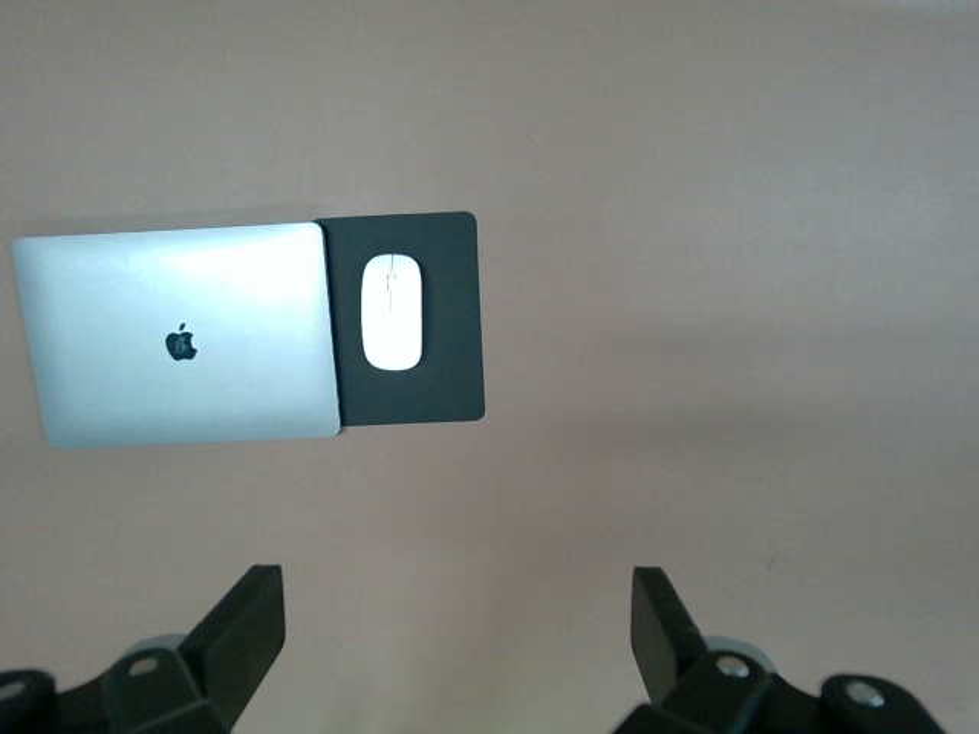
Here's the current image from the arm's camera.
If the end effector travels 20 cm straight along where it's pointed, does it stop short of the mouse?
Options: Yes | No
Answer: Yes
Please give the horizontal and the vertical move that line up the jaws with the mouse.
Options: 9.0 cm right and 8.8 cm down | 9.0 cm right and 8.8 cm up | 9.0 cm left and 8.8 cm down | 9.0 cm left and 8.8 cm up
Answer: 9.0 cm left and 8.8 cm up
